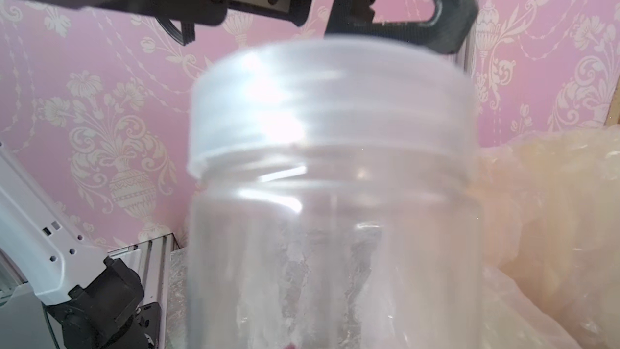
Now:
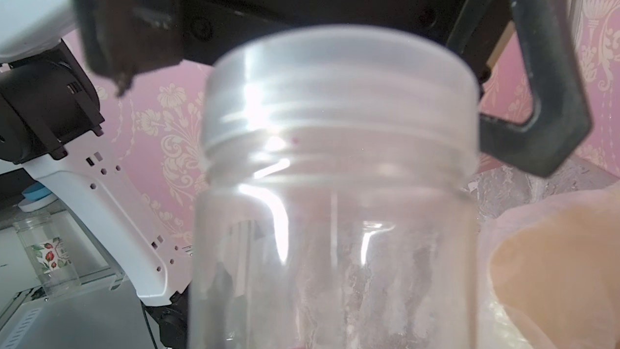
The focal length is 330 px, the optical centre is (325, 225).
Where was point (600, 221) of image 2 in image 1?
[498, 172]
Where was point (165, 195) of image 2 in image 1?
[73, 195]
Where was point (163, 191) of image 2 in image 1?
[71, 191]
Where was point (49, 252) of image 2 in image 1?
out of view
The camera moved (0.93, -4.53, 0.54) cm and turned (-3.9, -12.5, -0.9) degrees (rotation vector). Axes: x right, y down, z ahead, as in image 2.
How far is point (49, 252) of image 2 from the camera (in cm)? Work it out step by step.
Match in image 1: out of view, so can't triangulate
Depth by eye ~ 72.6 cm
